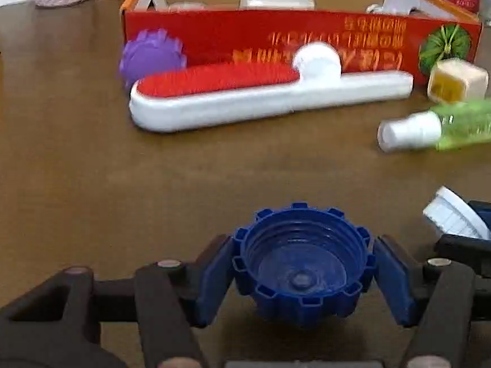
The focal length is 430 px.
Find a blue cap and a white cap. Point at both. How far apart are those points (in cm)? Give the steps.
Blue cap: at (302, 273), depth ≈ 14.9 cm
White cap: at (450, 210), depth ≈ 18.9 cm
Difference in the image plane ≈ 7.1 cm
Depth difference = 18.9 - 14.9 = 4.0 cm
Total distance = √(difference in the image plane² + depth difference²) = √(7.1² + 4.0²) = 8.1 cm
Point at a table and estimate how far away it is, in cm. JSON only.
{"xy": [23, 170], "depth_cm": 23.1}
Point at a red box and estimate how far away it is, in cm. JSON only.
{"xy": [302, 33], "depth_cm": 34.3}
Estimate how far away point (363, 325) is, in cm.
16.8
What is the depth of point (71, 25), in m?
0.498
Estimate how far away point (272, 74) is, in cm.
31.2
